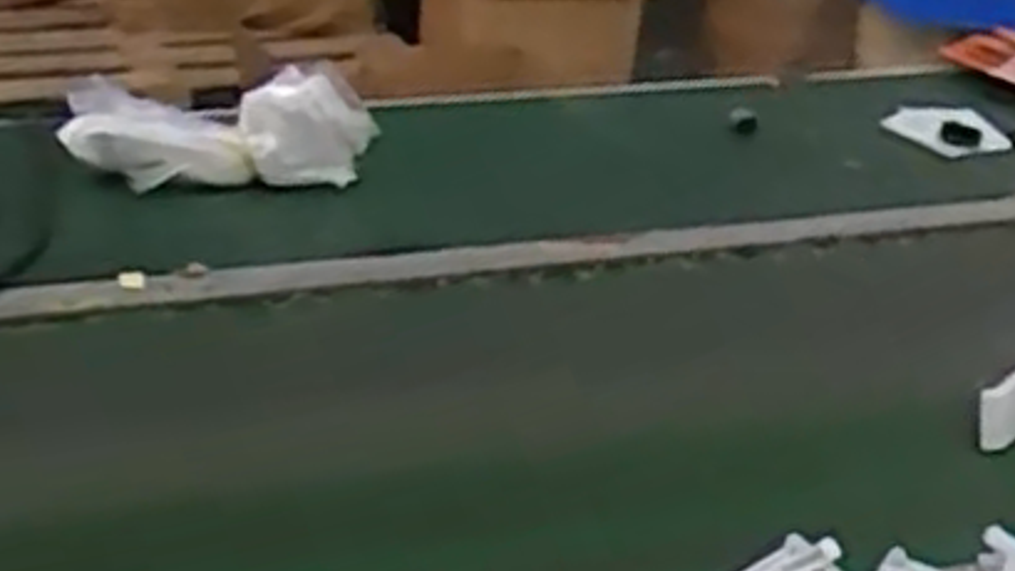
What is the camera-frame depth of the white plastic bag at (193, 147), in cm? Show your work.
Edges: (57, 136), (375, 125)
Real span across the view ≈ 24.7 cm
Apparent span = √((375 - 57)² + (136 - 125)²) = 318 px
Focal length ≈ 1530 px
Distance = focal length × real span / apparent span = 1530 × 24.7 / 318 = 118.8 cm
